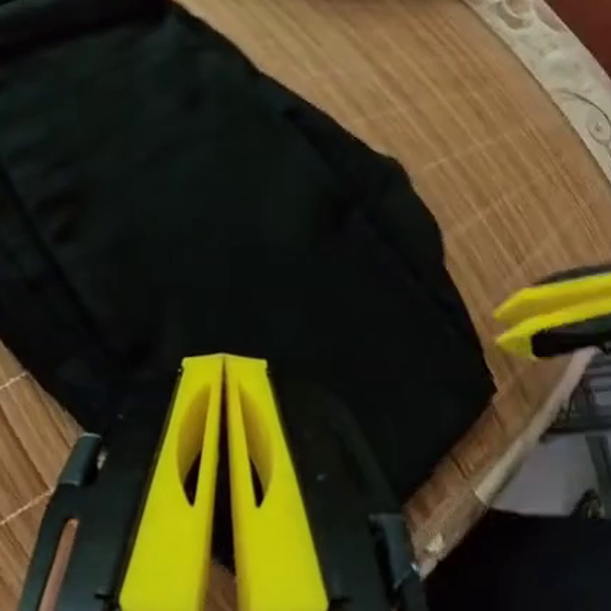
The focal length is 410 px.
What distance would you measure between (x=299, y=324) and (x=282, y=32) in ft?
0.965

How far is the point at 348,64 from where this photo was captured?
37.1 cm

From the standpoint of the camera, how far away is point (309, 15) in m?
0.379

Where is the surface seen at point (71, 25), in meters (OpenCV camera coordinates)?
(-0.153, -0.211, 0.226)

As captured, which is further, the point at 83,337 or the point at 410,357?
the point at 410,357

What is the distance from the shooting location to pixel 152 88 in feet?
0.803

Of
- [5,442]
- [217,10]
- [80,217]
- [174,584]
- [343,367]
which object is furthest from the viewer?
[217,10]

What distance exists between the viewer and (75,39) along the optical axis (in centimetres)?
22.8

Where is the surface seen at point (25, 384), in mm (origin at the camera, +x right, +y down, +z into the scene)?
(-145, 38, 176)

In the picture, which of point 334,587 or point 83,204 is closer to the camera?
point 334,587

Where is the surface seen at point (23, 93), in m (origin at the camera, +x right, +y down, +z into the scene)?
(-0.168, -0.144, 0.201)

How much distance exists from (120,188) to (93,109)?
64 mm

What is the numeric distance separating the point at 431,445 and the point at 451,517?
6.6 centimetres

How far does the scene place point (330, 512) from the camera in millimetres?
74

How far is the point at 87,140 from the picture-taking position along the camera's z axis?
214 mm

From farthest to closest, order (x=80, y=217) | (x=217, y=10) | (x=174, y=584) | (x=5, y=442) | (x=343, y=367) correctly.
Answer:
(x=217, y=10) → (x=343, y=367) → (x=80, y=217) → (x=5, y=442) → (x=174, y=584)

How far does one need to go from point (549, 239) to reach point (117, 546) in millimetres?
493

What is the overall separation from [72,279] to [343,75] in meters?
0.308

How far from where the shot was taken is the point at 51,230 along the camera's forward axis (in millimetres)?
190

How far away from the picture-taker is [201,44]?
0.903ft

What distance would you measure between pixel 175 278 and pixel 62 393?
8.6 centimetres

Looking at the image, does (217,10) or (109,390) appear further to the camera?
(217,10)

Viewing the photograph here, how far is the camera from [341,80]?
35.7 centimetres
